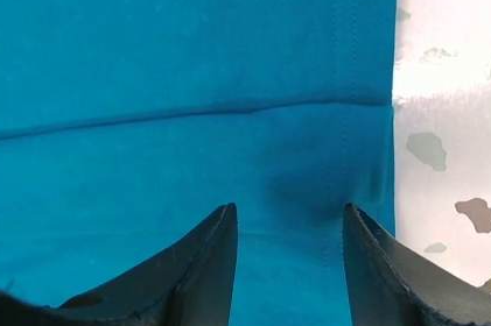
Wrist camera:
**Question:** Is the teal cloth near 145,52 further left than the gripper is? Write 1 for yes and 0 for no.
**Answer:** 1

**Question:** would 100 mm of forward travel leave the gripper short of the teal cloth near 145,52
Write 1 for yes and 0 for no.
**Answer:** 0

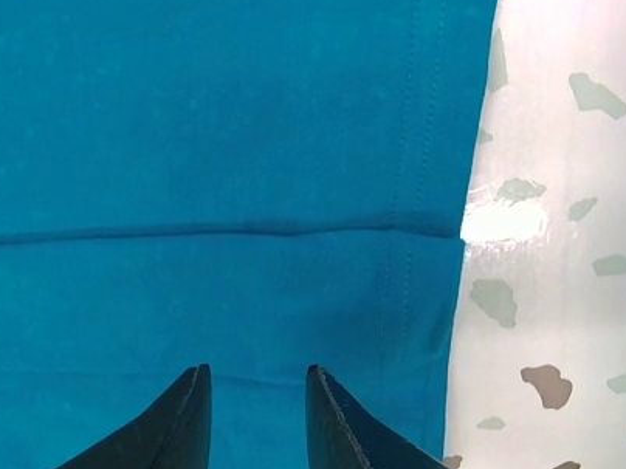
**Question:** Is the teal cloth near 72,167 further left than the gripper is? Write 1 for yes and 0 for no.
**Answer:** 1

**Question:** would 150 mm of forward travel leave the gripper short of the teal cloth near 72,167
Write 1 for yes and 0 for no.
**Answer:** 0

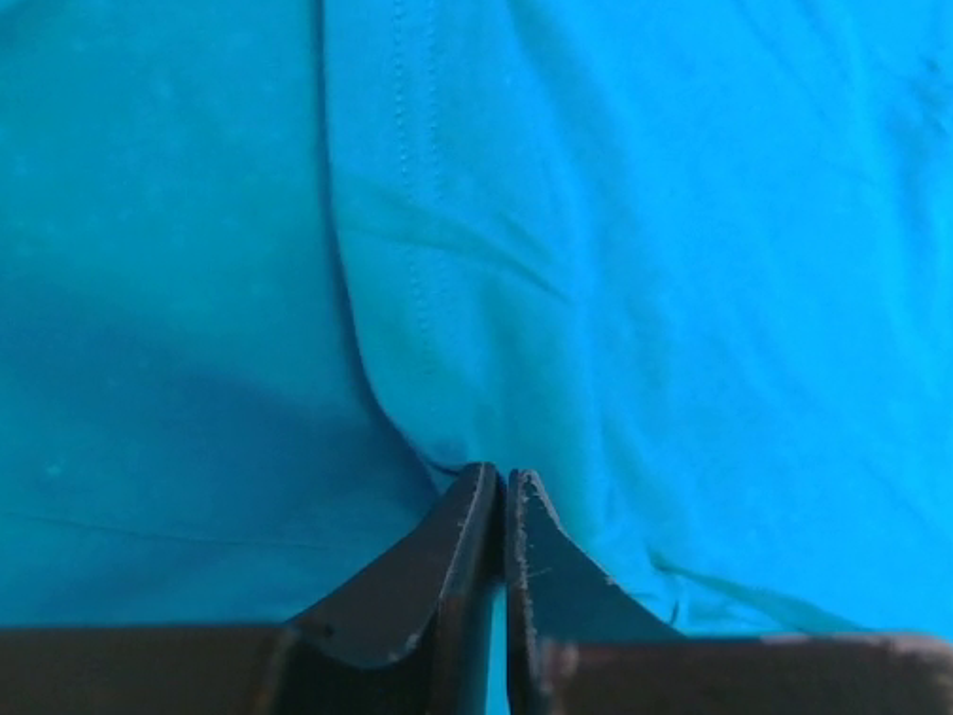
**Question:** Is the teal cloth near 677,233 further left than the gripper is? Write 1 for yes and 0 for no.
**Answer:** 0

**Question:** would 28 mm of forward travel leave the gripper short of the teal cloth near 677,233
Write 1 for yes and 0 for no.
**Answer:** 1

